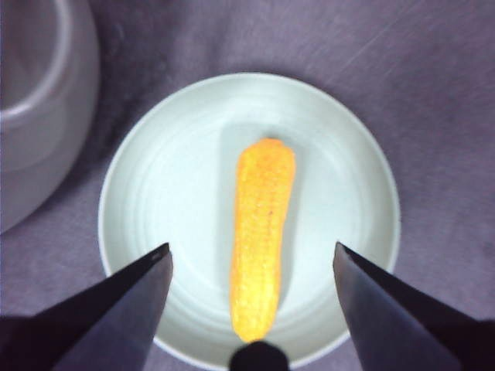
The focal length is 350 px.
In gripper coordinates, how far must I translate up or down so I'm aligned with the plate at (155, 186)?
Down: 2.1 centimeters.
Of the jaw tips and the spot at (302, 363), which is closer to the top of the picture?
The jaw tips.
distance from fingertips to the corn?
8.6 centimeters.
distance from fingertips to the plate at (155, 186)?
14.2 centimeters.
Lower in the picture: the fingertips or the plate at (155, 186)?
The fingertips.
